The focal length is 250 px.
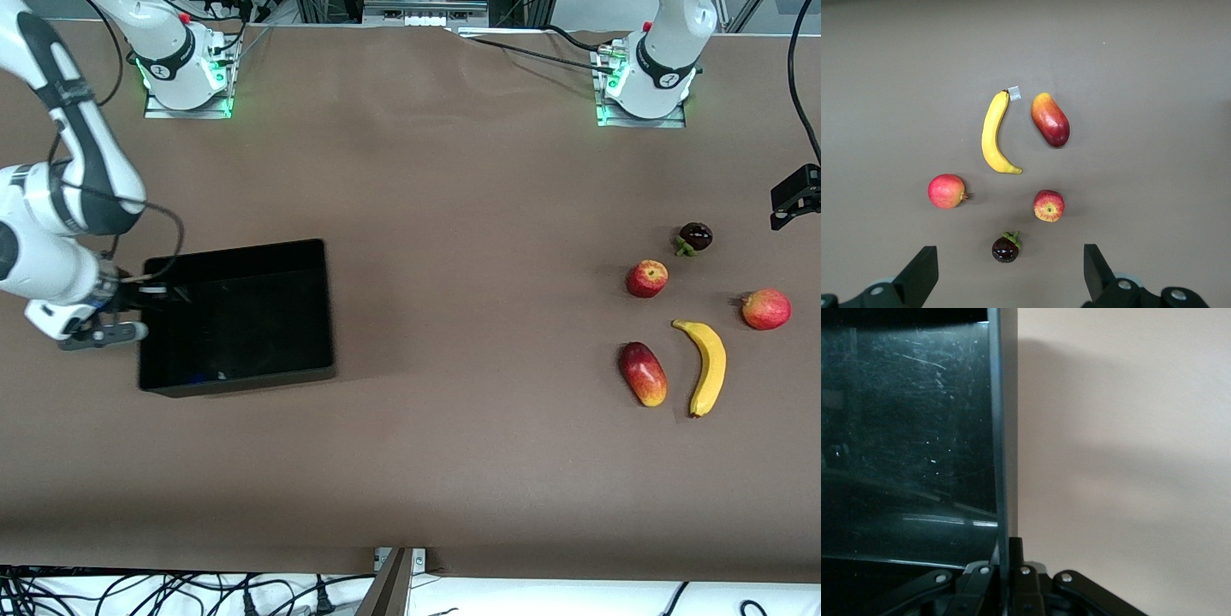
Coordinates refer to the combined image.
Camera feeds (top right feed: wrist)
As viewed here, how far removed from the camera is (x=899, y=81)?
56.7 centimetres

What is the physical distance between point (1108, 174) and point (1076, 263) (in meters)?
0.231

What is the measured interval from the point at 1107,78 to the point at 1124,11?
0.148 meters

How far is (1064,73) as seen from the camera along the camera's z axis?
1.832 feet

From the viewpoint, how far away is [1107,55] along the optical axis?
552 mm

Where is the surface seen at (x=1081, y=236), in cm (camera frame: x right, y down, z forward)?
(12.9, 19.2, 59.7)

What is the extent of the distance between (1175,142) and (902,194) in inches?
25.84

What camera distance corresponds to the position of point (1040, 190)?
58.8 cm

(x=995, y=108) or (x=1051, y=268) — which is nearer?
(x=995, y=108)

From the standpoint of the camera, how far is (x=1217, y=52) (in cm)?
54.6

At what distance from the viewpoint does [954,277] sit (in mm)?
616

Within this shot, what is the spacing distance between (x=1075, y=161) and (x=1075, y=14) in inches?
12.84

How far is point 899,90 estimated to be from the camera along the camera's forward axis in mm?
569

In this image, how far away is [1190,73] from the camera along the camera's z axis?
1.812 feet

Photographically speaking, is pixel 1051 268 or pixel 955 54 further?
pixel 1051 268

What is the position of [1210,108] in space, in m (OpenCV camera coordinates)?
(0.414, -0.109, 0.559)
